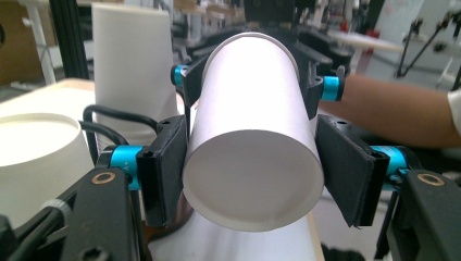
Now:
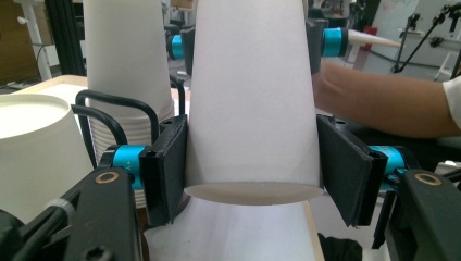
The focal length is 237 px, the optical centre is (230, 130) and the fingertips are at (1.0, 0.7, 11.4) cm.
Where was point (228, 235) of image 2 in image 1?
[232, 249]
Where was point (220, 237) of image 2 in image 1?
[224, 251]
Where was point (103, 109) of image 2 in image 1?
[110, 124]
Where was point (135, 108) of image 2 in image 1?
[141, 123]
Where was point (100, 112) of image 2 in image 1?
[107, 129]
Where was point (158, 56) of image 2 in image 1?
[165, 72]
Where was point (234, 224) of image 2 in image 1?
[238, 237]
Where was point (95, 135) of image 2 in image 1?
[101, 149]
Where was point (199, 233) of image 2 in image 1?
[203, 247]
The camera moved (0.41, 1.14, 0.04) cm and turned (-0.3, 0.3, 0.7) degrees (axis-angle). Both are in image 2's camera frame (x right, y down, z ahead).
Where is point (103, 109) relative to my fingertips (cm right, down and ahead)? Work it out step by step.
Same point in image 1: (110, 124)
Lens distortion: small
Without the rotation = (110, 124) rotated by (0.3, -0.3, -0.7) degrees = (108, 124)
Disparity in y = 124 − 109 = 15 px
Pixels from centre = 124 − 130 = -6 px
Depth = (focal length × move down − pixels from centre × move ahead) ÷ disparity = (237 × 1.14 − (-6) × 0.04) ÷ 15 = (270.18 − (-0.24)) ÷ 15 = 270.42 ÷ 15 = 18.0 cm
Right of the camera = (x − centre x) × depth ÷ focal length = (103 − 230) × 18.0 ÷ 237 = -9.6 cm
Down from the camera = (y − centre y) × depth ÷ focal length = (109 − 130) × 18.0 ÷ 237 = -1.6 cm
Offset = (right, down, depth) − fingertips = (-9.6, -1.6, 18.0) − (1.0, 0.7, 11.4) = (-10.6, -2.3, 6.6) cm
Between the fingers? no
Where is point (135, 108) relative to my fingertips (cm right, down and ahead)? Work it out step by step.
Same point in image 1: (141, 123)
Lens distortion: small
Without the rotation = (141, 123) rotated by (0.3, -0.3, -0.7) degrees = (139, 123)
Disparity in y = 123 − 108 = 15 px
Pixels from centre = 123 − 130 = -7 px
Depth = (focal length × move down − pixels from centre × move ahead) ÷ disparity = (237 × 1.14 − (-7) × 0.04) ÷ 15 = (270.18 − (-0.28)) ÷ 15 = 270.46 ÷ 15 = 18.0 cm
Right of the camera = (x − centre x) × depth ÷ focal length = (135 − 230) × 18.0 ÷ 237 = -7.2 cm
Down from the camera = (y − centre y) × depth ÷ focal length = (108 − 130) × 18.0 ÷ 237 = -1.7 cm
Offset = (right, down, depth) − fingertips = (-7.2, -1.7, 18.0) − (1.0, 0.7, 11.4) = (-8.2, -2.4, 6.6) cm
Between the fingers? no
